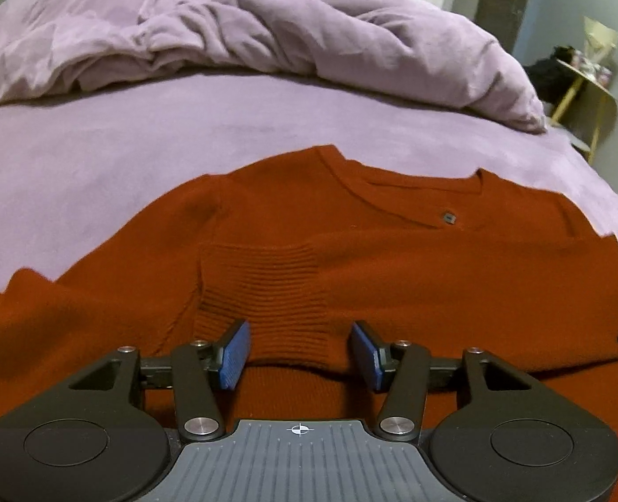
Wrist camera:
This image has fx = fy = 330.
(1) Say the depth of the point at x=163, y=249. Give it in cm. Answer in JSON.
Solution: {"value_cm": 19.8}
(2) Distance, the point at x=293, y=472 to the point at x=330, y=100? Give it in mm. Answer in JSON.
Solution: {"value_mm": 449}
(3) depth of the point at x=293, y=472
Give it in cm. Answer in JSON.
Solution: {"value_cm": 4.9}
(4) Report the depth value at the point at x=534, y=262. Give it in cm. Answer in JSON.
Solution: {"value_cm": 23.4}
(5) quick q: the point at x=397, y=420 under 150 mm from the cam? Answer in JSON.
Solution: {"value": true}
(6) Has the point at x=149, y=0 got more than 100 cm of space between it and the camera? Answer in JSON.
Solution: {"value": false}
